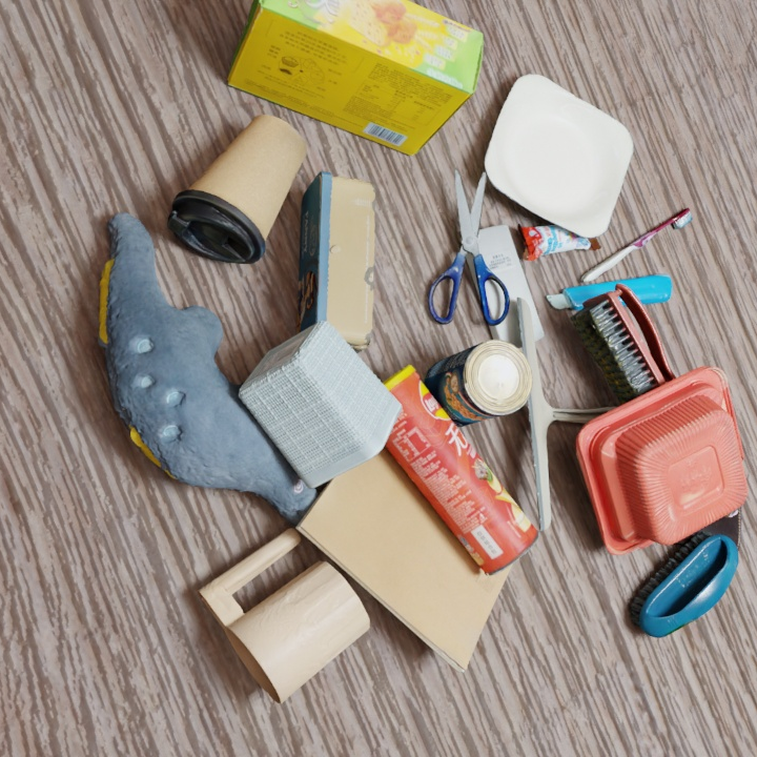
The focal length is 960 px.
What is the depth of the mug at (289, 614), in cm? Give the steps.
Opposite edges: (247, 556), (324, 666)
True span across the view ≈ 12.2 cm
Apparent span = sqrt((324 - 247)^2 + (666 - 556)^2) = 134 px
Distance = focal length * true span / apparent span = 960 * 12.2 / 134 = 87.4 cm
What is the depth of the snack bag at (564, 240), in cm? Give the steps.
Opposite edges: (525, 253), (598, 240)
True span across the view ≈ 8.3 cm
Apparent span = sqrt((598 - 525)^2 + (253 - 240)^2) = 74 px
Distance = focal length * true span / apparent span = 960 * 8.3 / 74 = 107.7 cm
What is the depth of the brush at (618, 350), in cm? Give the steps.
Opposite edges: (598, 295), (647, 391)
True span across the view ≈ 11.6 cm
Apparent span = sqrt((647 - 598)^2 + (391 - 295)^2) = 108 px
Distance = focal length * true span / apparent span = 960 * 11.6 / 108 = 103.1 cm
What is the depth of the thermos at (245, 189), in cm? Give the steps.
Opposite edges: (267, 115), (205, 258)
True span across the view ≈ 14.7 cm
Apparent span = sqrt((267 - 205)^2 + (258 - 115)^2) = 156 px
Distance = focal length * true span / apparent span = 960 * 14.7 / 156 = 90.5 cm
